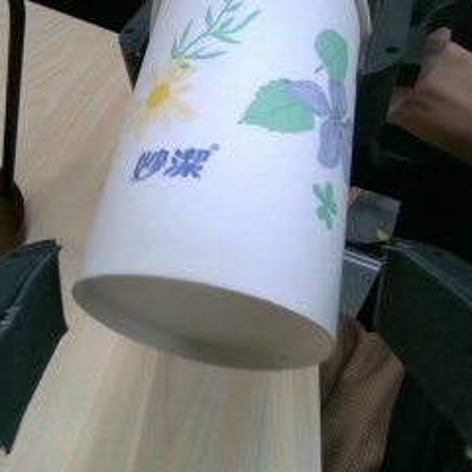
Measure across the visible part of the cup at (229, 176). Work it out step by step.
True size ≈ 4.5 cm
Edges: (112, 164), (347, 189)
Size in the image = √((347 − 112)² + (189 − 164)²) = 236 px
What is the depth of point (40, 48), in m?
0.41
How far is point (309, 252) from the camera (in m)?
0.07
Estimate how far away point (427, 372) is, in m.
0.08
